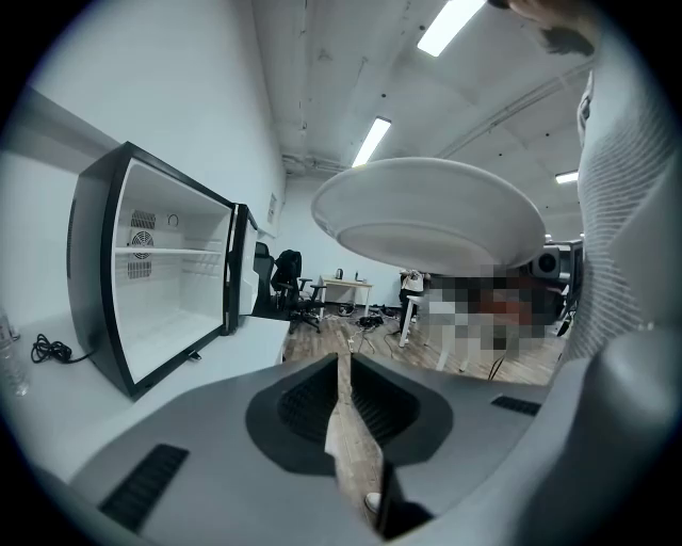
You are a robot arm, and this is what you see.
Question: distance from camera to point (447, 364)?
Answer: 5.6 ft

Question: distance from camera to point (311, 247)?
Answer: 11.8 ft

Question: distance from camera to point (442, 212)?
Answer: 0.2 ft

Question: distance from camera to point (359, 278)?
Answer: 12.4 ft

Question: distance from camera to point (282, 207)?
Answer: 11.5 ft

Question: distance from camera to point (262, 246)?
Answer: 5.6 ft

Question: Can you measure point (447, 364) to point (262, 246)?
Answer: 8.9 ft

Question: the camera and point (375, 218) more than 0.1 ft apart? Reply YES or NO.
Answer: YES

